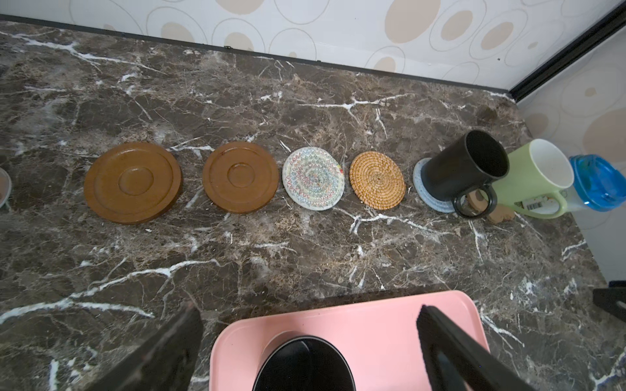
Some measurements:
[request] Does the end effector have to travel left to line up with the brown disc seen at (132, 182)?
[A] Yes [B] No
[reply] A
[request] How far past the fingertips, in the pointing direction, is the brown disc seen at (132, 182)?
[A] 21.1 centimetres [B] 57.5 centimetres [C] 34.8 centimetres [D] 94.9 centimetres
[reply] A
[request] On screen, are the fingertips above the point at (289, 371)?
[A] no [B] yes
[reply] B
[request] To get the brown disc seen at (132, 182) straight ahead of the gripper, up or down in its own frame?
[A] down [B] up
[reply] A
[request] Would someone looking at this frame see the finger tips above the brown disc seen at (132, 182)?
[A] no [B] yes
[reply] A
